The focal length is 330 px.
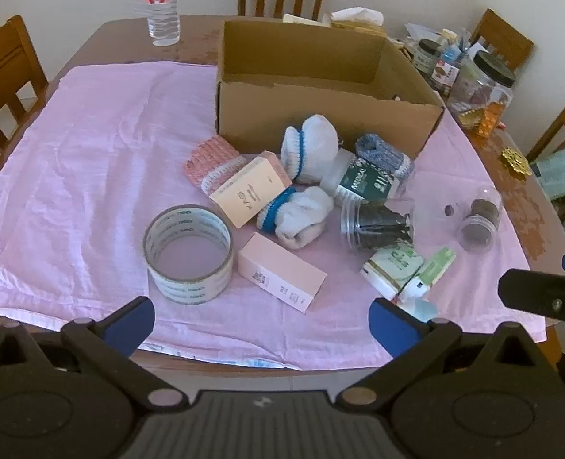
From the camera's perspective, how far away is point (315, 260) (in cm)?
33.8

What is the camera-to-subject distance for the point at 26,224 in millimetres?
297

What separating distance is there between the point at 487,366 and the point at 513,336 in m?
0.021

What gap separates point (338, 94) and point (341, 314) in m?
0.229

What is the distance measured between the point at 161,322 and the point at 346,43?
0.477 meters

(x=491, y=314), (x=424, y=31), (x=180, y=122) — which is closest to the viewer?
(x=491, y=314)

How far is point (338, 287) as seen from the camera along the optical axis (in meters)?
0.326

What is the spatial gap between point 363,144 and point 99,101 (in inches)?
15.93

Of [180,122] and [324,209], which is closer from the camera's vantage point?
[324,209]

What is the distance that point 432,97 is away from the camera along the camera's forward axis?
0.396 meters

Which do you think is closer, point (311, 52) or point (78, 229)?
point (78, 229)

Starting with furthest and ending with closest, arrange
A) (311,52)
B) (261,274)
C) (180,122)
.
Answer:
(311,52), (180,122), (261,274)

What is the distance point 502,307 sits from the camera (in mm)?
338

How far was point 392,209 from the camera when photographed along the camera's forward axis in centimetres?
33.4

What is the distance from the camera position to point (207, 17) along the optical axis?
0.688 meters

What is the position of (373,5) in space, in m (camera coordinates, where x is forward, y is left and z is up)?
(1.194, -0.429, 0.998)

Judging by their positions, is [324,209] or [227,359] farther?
[324,209]

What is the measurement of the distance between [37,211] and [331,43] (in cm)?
48.8

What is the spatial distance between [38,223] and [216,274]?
8.99 inches

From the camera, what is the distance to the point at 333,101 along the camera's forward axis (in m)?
0.341

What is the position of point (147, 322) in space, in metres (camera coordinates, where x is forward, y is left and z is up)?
(0.122, 0.054, -0.038)

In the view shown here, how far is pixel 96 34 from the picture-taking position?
0.597m

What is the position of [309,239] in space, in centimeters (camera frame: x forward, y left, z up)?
(32.9, -2.7, -1.0)
